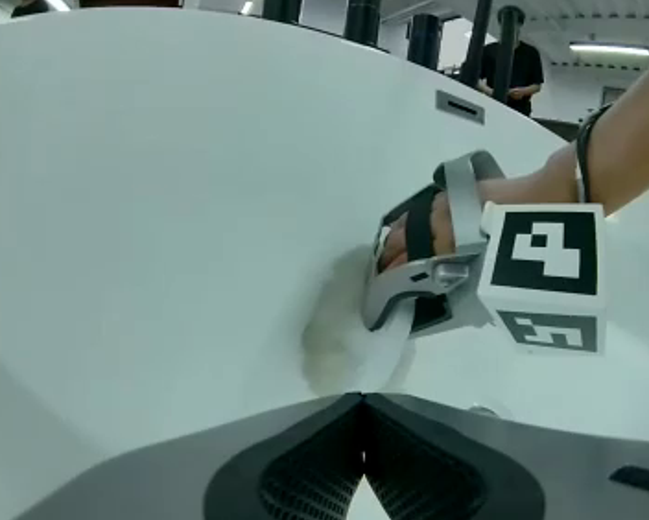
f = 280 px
Q1. Give me the depth of pixel (177, 371). [meters] Digits only.
A1. 0.238

Q2. does pixel (559, 32) exceed 2 m in distance from the camera
Return a boolean.
A2. true

Q3. Pixel (177, 371) to pixel (559, 32), how far (meters)? Digits only.
A3. 5.224

